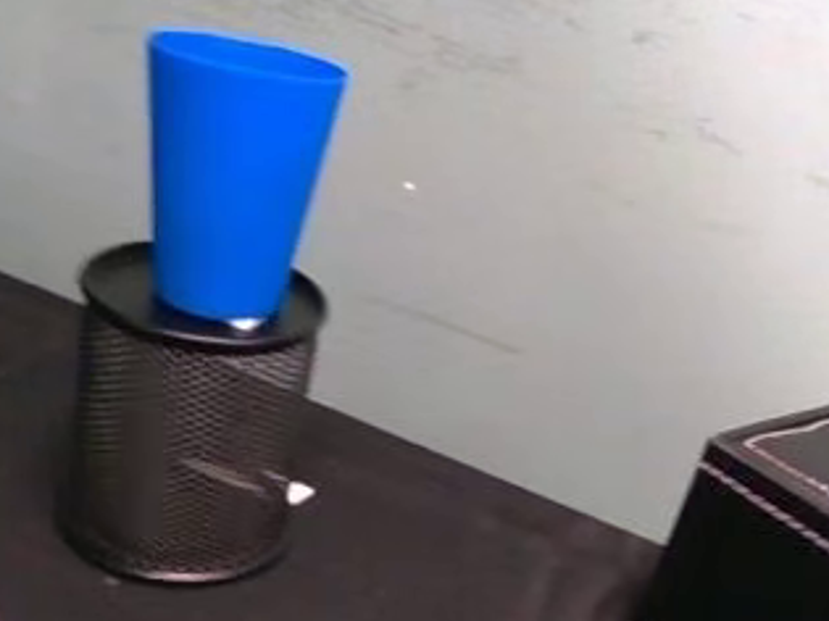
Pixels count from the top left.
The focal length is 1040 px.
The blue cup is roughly 49 millimeters across.
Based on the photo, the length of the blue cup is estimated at 96 millimeters.
